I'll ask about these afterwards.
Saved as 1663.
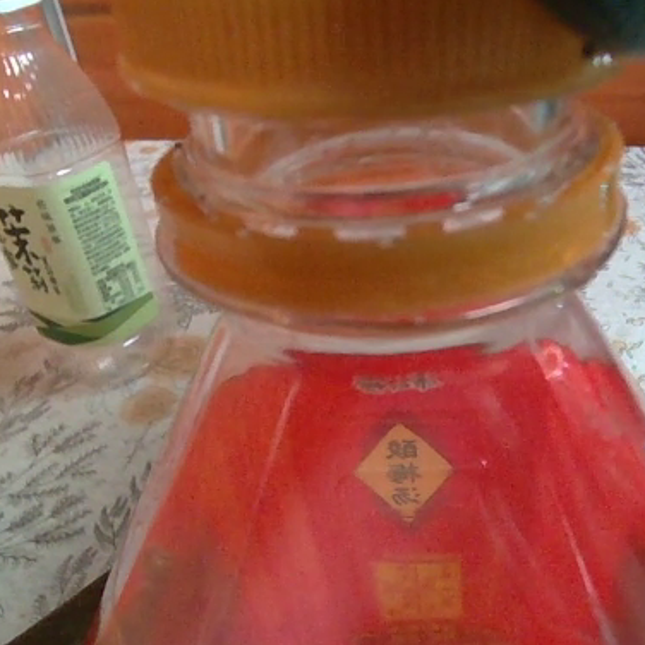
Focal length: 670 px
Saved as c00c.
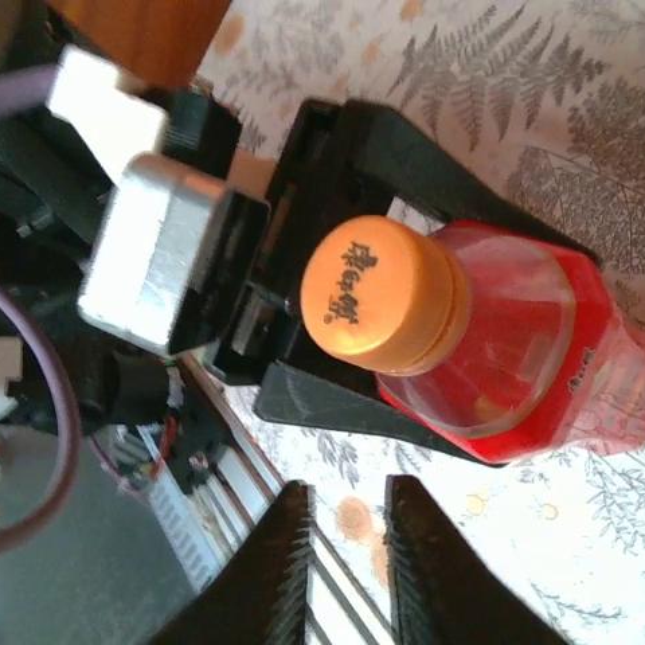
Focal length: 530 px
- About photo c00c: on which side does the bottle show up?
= right
